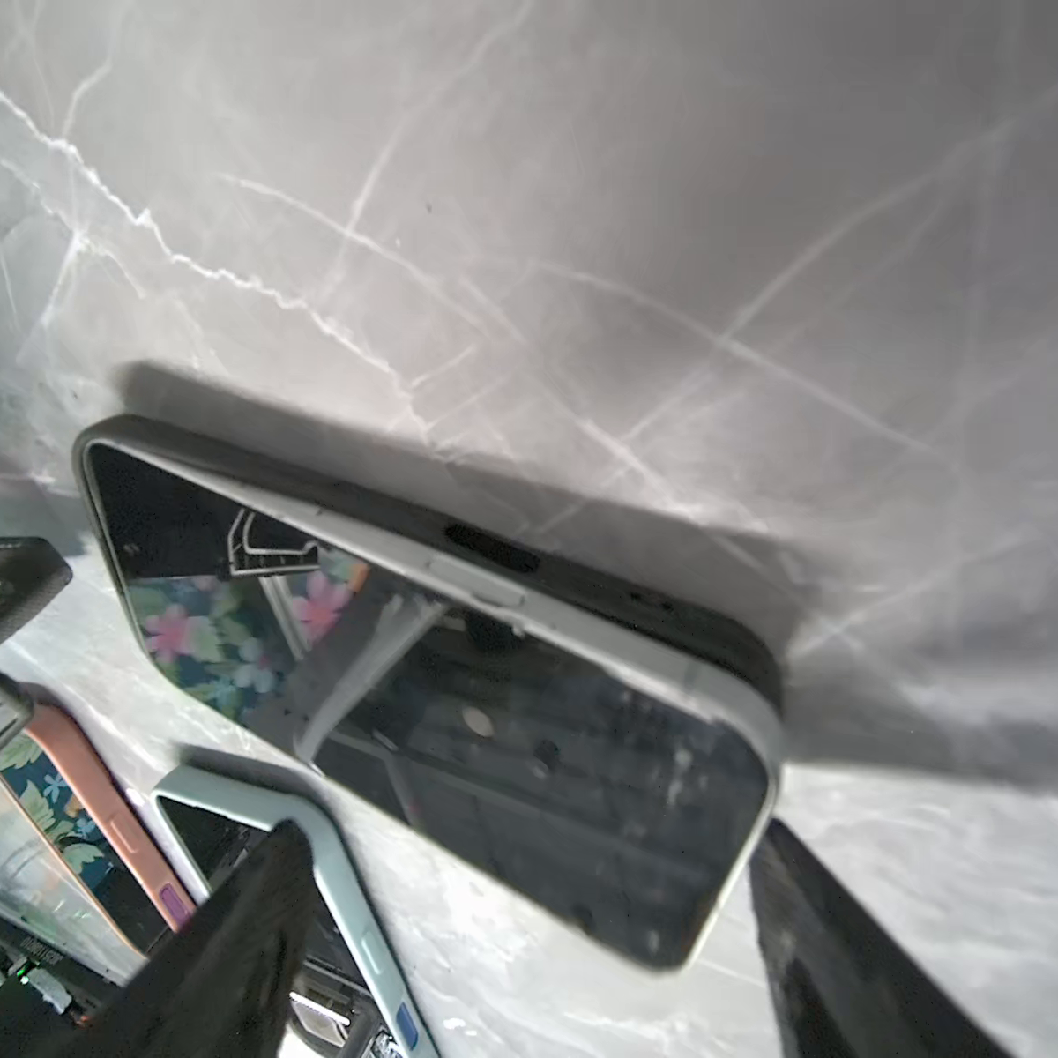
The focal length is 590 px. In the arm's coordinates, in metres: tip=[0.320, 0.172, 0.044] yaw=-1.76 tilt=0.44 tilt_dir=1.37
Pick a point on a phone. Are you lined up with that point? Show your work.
Phone: pixel (545, 711)
Spot straight below the gripper: (578, 713)
Error right in the image ≈ -0.002 m
Error up in the image ≈ 0.014 m
Image right, in the arm's axes = (cos(yaw), sin(yaw)) = (cos(-1.76), sin(-1.76)) = (-0.188, -0.982)
Image up, in the arm's axes = (-sin(yaw), cos(yaw)) = (0.982, -0.188)
Move = error right × image right + error up × image up = -0.002 × (-0.188, -0.982) + 0.014 × (0.982, -0.188) = (0.014, -0.001) m
New position = tip + move = (0.320, 0.172) + (0.014, -0.001) = (0.334, 0.171) m
Distance to move = √(0.014² + (-0.001)²) = 0.014 m
Lined up (within 0.02 m)? 0.014 < 0.02, so yes
